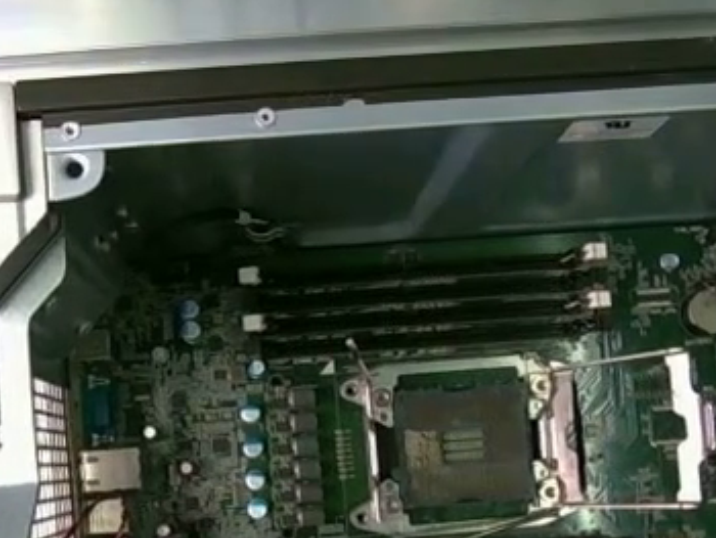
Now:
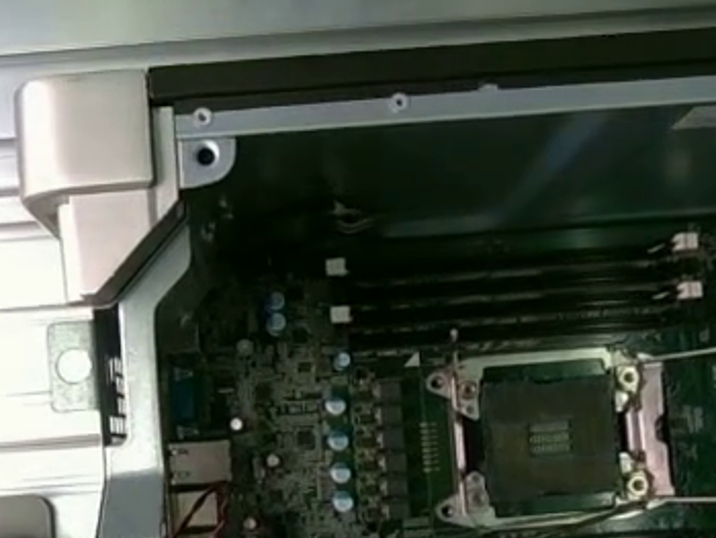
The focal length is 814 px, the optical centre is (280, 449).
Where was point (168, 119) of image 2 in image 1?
[37, 132]
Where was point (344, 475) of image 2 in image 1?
[258, 482]
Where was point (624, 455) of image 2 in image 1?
[537, 462]
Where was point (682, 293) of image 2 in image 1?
[591, 302]
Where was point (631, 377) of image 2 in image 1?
[543, 385]
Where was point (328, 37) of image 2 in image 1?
[247, 47]
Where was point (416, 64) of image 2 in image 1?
[282, 79]
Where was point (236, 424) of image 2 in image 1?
[149, 432]
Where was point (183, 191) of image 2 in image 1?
[52, 203]
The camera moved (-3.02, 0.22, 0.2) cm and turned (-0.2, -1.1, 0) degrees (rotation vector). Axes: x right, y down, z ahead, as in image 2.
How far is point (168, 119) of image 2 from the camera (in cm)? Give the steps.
Match in image 1: (37, 132)
Lens distortion: small
With the camera's turn undone = (37, 132) rotated by (0.2, 1.1, 0) degrees = (54, 130)
Parallax in x = 54 - 168 = -114 px
Pixels from centre = 54 - 280 = -226 px
Depth = (focal length × move right - pixels from centre × move ahead) / parallax = (814 × (-3.02) - (-226) × 0.2) / (-114) = (-2458.28 - (-45.2)) / (-114) = -2413.08 / (-114) = 21.2 cm
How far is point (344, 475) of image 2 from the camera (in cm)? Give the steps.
Match in image 1: (258, 482)
Lens distortion: small
With the camera's turn undone = (258, 482) rotated by (0.2, 1.1, 0) degrees = (274, 479)
Parallax in x = 274 - 344 = -70 px
Pixels from centre = 274 - 280 = -6 px
Depth = (focal length × move right - pixels from centre × move ahead) / parallax = (814 × (-3.02) - (-6) × 0.2) / (-70) = (-2458.28 - (-1.2)) / (-70) = -2457.08 / (-70) = 35.1 cm
